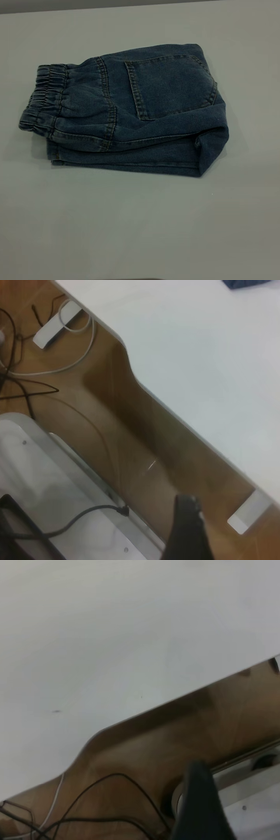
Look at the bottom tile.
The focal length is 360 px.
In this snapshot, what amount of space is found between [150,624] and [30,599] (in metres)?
0.12

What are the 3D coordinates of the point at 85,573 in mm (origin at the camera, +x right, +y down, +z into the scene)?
(-52, -122, 348)

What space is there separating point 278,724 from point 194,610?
0.89 metres

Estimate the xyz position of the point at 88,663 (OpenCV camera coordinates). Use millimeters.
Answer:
(-48, -34, 336)

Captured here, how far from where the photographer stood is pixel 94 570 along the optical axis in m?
0.35

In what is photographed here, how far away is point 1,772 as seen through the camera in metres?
0.32

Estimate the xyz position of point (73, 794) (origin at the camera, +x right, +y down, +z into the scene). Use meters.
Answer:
(-0.197, 0.282, 1.063)

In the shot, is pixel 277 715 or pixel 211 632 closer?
pixel 211 632

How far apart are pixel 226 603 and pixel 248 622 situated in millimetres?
29

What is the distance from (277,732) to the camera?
1133 millimetres

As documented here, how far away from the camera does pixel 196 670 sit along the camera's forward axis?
1.145 feet

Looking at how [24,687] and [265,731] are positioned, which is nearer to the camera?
[24,687]

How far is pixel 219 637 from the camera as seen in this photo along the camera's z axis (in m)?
0.35

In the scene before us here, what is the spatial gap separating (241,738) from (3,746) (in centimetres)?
91.8

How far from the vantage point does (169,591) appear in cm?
35.1

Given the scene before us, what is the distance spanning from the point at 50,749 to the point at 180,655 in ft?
0.50

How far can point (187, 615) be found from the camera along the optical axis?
13.76 inches

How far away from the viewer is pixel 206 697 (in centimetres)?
112.3

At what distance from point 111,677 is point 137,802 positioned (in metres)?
0.80

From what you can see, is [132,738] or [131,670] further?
[132,738]

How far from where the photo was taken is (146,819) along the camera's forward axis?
3.490ft
